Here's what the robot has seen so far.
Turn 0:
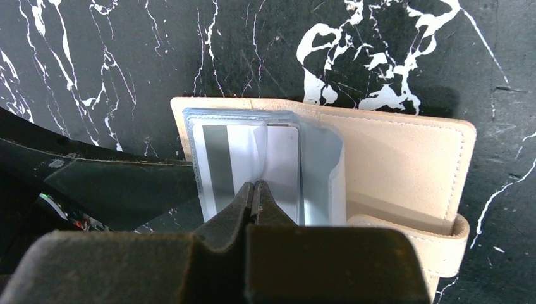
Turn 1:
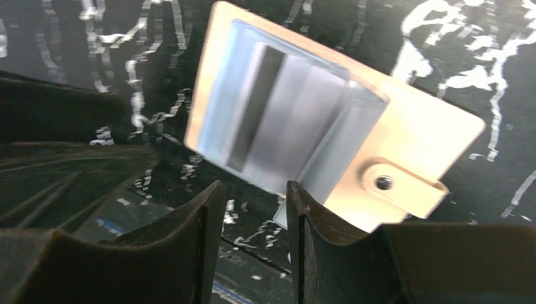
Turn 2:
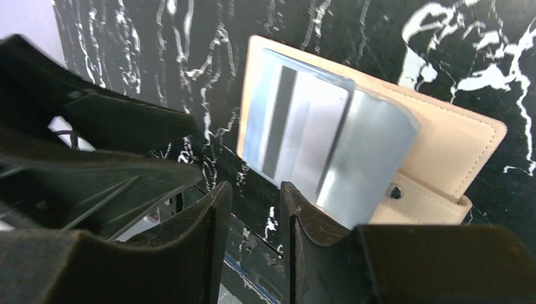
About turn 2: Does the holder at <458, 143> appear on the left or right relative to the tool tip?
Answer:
right
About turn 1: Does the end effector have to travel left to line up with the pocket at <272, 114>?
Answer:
nope
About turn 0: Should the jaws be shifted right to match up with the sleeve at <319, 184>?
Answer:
yep
